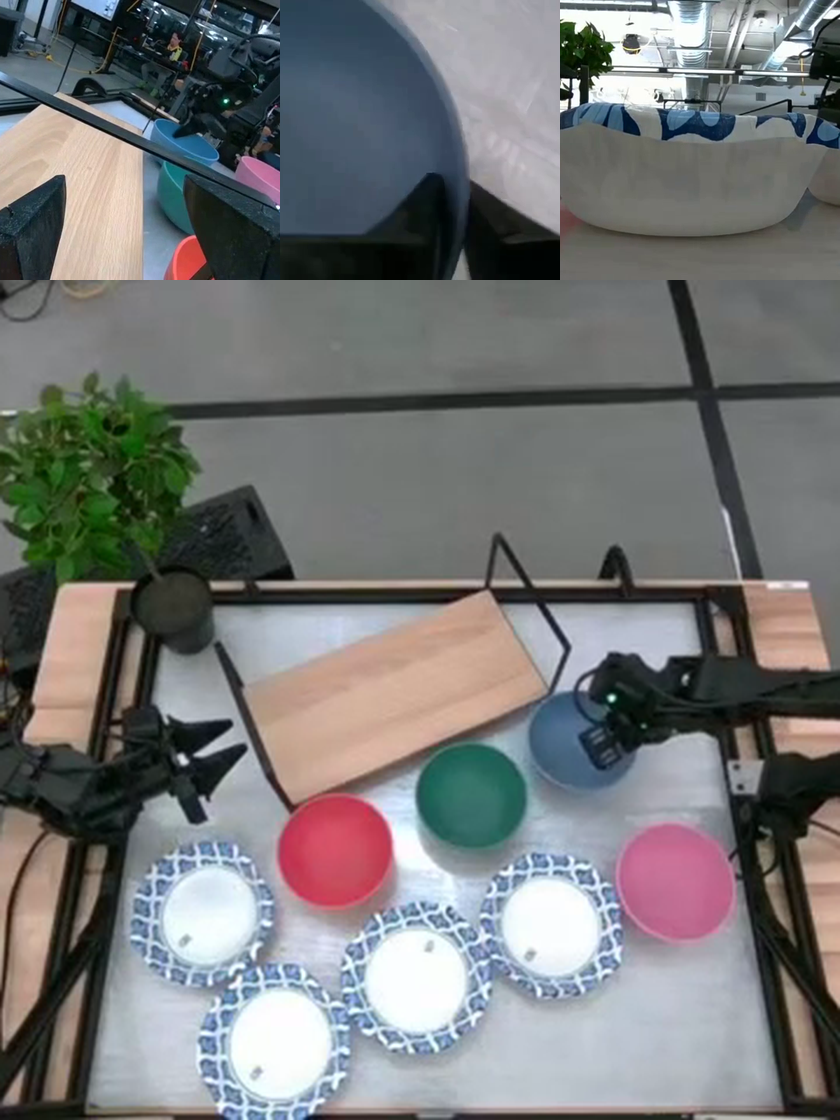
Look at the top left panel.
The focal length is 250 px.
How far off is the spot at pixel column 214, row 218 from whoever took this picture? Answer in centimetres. 8.6
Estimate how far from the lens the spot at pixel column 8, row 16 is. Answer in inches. 138.5
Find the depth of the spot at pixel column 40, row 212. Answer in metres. 0.070
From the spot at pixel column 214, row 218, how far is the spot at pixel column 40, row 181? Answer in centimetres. 23.9
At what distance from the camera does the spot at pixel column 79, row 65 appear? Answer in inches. 190.1
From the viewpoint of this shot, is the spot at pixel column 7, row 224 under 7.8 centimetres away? Yes
